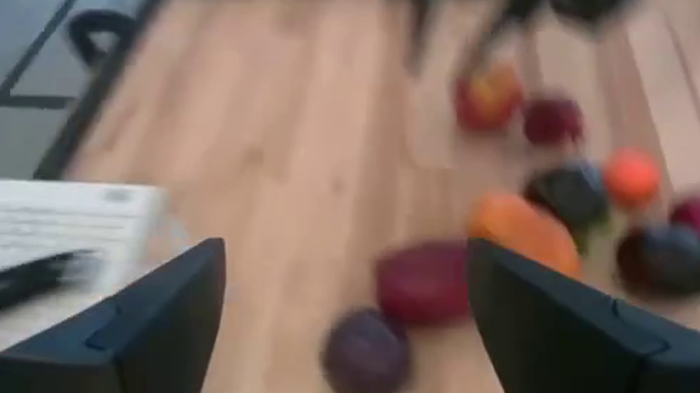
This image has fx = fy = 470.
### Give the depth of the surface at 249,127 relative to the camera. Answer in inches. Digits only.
19.1

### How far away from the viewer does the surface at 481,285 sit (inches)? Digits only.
4.0

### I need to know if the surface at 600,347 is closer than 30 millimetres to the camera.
no

